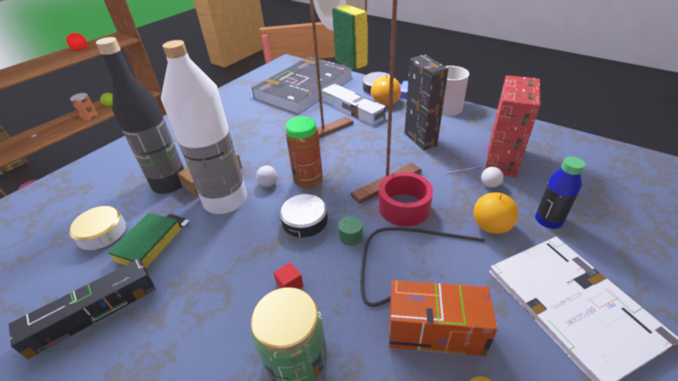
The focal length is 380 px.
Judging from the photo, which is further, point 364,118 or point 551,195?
point 364,118

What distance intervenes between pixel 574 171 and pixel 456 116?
0.404 m

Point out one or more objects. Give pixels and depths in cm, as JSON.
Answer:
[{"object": "box", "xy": [424, 100], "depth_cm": 79.1}, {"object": "block", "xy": [288, 277], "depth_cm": 58.0}, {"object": "bottle", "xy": [141, 122], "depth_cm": 68.6}, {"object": "ball", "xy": [266, 176], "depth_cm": 76.3}]

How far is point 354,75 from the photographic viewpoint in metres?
1.166

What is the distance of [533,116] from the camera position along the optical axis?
2.239 ft

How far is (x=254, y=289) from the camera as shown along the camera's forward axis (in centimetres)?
60.5

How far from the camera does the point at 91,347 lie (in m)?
0.545

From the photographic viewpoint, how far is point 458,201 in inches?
28.77

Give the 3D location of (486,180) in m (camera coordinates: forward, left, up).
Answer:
(0.737, -0.284, 0.020)

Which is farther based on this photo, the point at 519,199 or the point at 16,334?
the point at 519,199

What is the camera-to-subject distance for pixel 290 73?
1.119 meters

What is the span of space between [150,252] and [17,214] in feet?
1.156

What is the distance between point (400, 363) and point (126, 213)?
0.586 metres

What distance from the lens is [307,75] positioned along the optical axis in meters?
1.105

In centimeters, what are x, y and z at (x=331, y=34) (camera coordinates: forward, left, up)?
(187.0, 3.9, 76.4)

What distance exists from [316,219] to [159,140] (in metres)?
0.339

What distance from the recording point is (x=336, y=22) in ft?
2.110

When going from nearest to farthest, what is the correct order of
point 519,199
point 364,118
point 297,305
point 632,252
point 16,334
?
point 297,305, point 16,334, point 632,252, point 519,199, point 364,118
